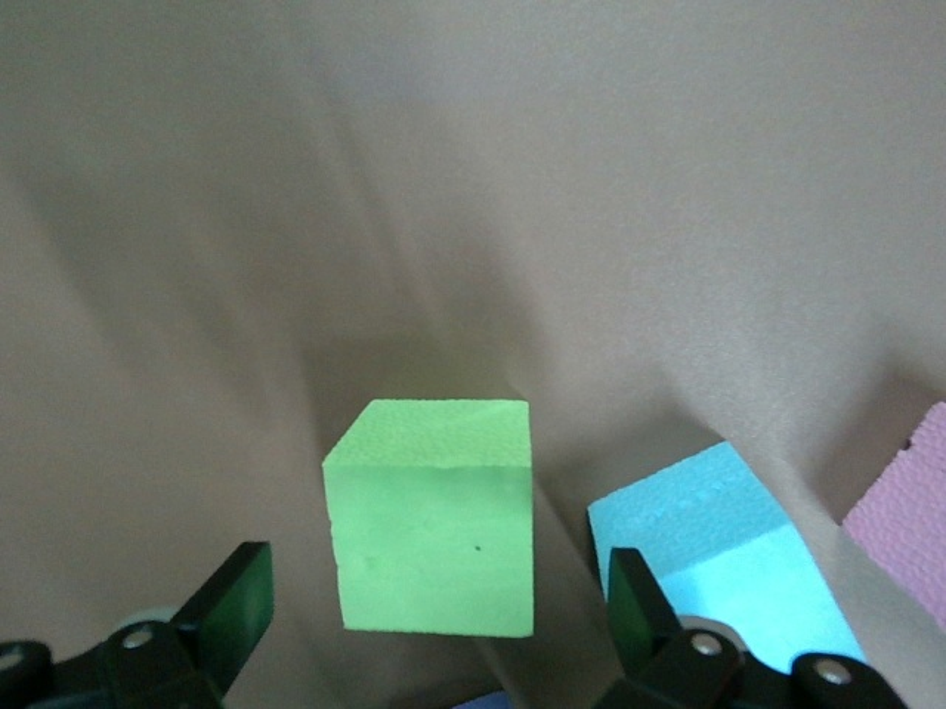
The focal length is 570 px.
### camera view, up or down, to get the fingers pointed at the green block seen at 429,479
up

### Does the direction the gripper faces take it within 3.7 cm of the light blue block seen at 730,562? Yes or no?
No.

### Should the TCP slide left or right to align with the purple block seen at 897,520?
right

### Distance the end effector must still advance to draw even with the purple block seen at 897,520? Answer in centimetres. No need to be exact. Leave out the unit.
3

